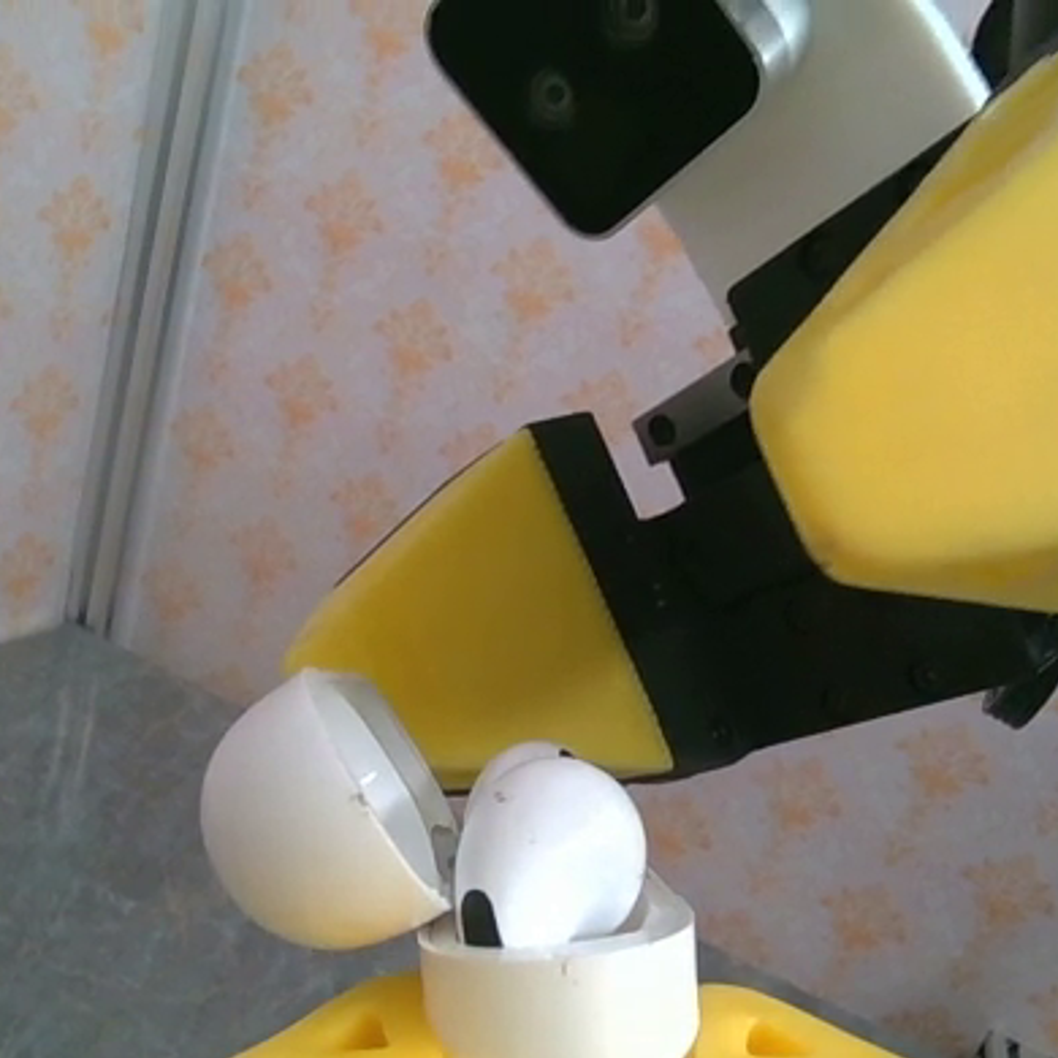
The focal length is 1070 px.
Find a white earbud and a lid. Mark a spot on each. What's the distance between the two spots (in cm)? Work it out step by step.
White earbud: pixel (552, 847), depth ≈ 7.9 cm
Lid: pixel (329, 826), depth ≈ 7.2 cm
Gap across the image ≈ 1.5 cm
Depth gap = 7.9 - 7.2 = 0.7 cm
Straight-line distance = √(gap across the image² + depth gap²) = √(1.5² + 0.7²) = 1.7 cm
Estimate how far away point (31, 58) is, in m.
0.609
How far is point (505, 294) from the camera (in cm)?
68.4
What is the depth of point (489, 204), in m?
0.674
